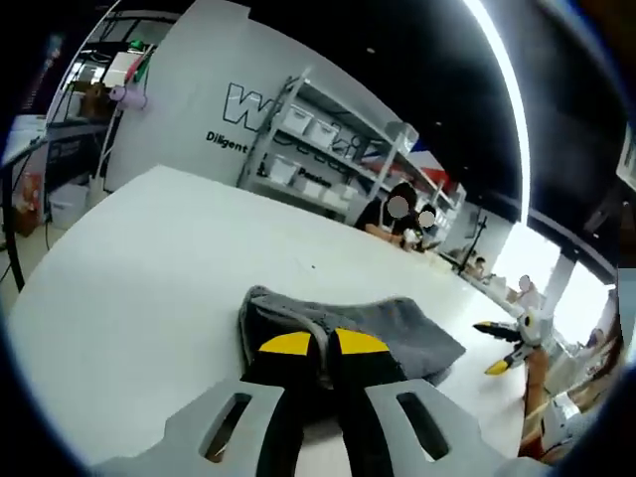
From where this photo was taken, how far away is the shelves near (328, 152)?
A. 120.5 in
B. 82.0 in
B.
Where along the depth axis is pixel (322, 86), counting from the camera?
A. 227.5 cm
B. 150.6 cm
A.
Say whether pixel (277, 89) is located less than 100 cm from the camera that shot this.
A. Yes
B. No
B.
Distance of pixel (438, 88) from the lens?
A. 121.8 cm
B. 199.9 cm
B.
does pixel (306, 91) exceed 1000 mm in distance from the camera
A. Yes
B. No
A.
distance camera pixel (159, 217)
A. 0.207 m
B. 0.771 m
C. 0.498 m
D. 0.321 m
D.
